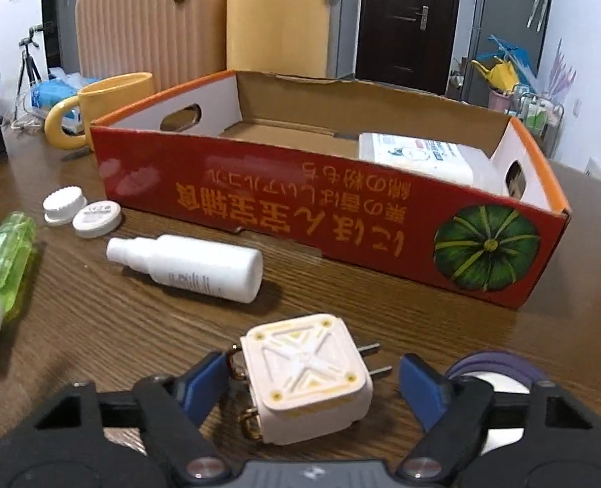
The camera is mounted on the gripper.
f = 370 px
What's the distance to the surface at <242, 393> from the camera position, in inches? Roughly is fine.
Along the camera's viewing axis, the surface at <242, 393> is 6 in out.
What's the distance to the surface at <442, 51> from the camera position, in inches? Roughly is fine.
Along the camera's viewing axis, the surface at <442, 51> is 149 in out.
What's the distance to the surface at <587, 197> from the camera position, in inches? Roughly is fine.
Along the camera's viewing axis, the surface at <587, 197> is 14 in out.
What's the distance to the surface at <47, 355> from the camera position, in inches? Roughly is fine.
Along the camera's viewing axis, the surface at <47, 355> is 6 in out.
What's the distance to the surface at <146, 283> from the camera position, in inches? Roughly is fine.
Along the camera's viewing axis, the surface at <146, 283> is 8 in out.
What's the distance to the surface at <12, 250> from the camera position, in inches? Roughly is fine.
Along the camera's viewing axis, the surface at <12, 250> is 8 in out.
